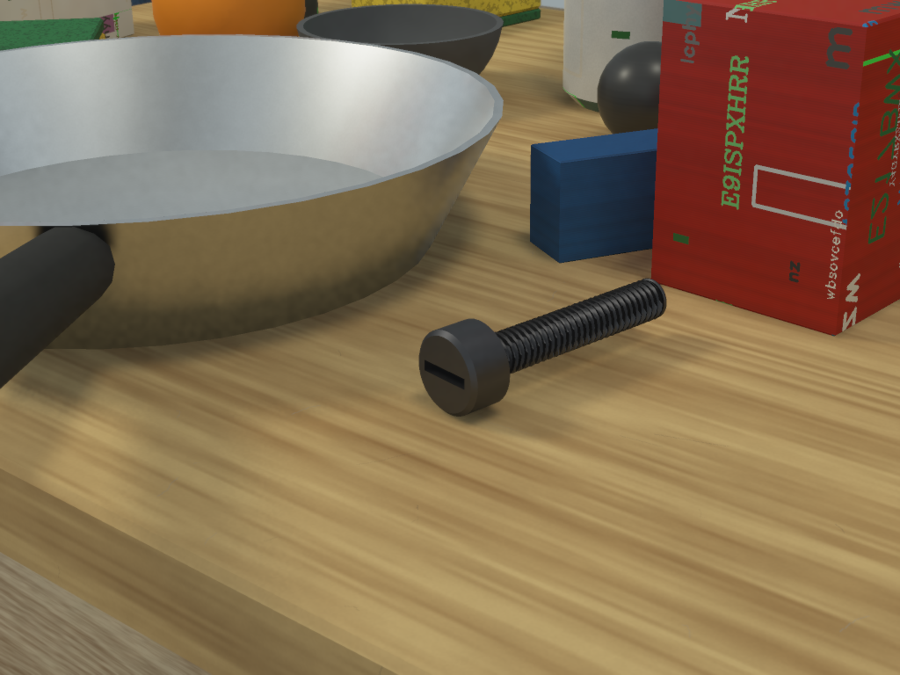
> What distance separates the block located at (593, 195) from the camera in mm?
Close to 456 millimeters.
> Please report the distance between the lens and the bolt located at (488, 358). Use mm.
About 352 millimeters.
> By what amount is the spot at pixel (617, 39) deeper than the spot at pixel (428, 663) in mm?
It's 344 millimeters deeper.
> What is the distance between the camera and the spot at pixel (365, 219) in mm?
I'd estimate 402 millimeters.
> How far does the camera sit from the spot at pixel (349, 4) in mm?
Estimated at 884 millimeters.
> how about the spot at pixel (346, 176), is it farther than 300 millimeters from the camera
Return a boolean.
True
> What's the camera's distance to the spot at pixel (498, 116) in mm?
Approximately 457 millimeters.
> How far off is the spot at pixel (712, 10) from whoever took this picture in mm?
399 millimeters.
